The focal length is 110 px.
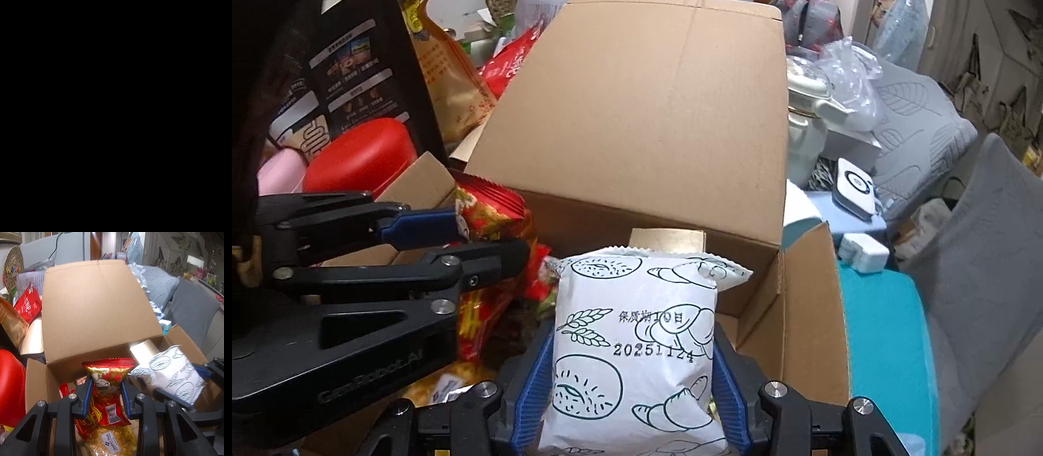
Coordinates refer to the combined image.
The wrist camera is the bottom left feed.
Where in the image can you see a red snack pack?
[108,369]

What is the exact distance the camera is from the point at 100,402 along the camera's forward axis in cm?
12.0

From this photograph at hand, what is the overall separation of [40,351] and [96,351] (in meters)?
0.136

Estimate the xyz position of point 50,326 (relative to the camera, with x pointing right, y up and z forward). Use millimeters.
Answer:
(-104, 31, 156)

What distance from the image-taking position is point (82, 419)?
2.44 inches

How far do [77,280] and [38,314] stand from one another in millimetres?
136

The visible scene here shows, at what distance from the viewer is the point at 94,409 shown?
0.115 metres

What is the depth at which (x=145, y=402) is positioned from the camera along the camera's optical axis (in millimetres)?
69

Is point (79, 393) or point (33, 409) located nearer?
point (33, 409)

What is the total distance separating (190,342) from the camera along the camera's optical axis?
6.20 inches

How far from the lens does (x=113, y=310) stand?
0.191 meters

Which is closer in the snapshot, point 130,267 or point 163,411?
point 163,411

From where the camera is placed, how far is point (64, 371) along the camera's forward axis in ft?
0.558

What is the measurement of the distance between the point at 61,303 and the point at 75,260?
69.1 centimetres

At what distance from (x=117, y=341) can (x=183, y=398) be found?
13.2 centimetres

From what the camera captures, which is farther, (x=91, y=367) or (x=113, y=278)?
(x=113, y=278)

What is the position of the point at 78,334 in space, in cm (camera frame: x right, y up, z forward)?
(-5.4, 1.6, 16.5)

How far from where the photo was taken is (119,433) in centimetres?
11.9

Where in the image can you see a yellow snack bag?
[112, 440]
